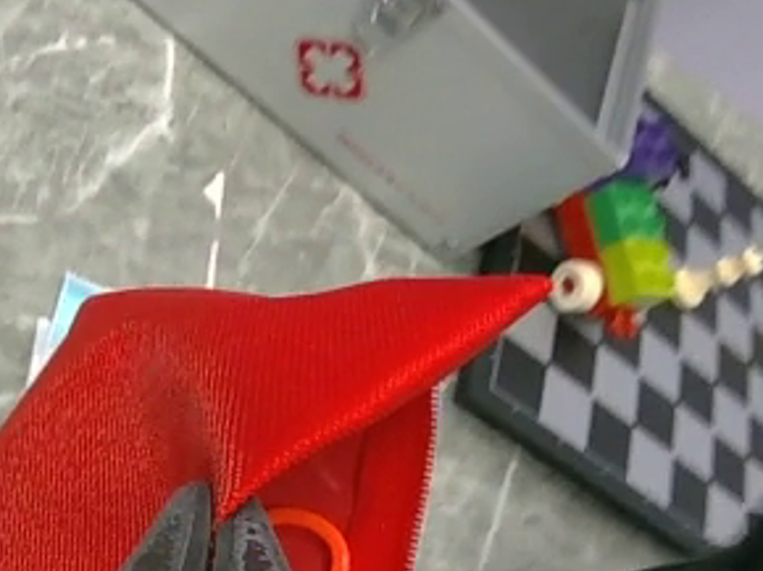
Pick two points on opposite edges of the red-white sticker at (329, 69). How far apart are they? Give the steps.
Physical span ~ 3.2 cm
Opposite edges: (298, 69), (364, 69)
Span in pixels = 364 - 298 = 66 px
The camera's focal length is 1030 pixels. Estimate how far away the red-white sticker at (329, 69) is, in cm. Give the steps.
Distance = focal length * physical span / span in pixels = 1030 * 3.2 / 66 = 49.9 cm
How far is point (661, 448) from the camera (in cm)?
59.0
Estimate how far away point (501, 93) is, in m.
0.457
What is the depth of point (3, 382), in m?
0.393
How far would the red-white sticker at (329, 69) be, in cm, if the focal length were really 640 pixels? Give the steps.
Distance = focal length * physical span / span in pixels = 640 * 3.2 / 66 = 31.0 cm
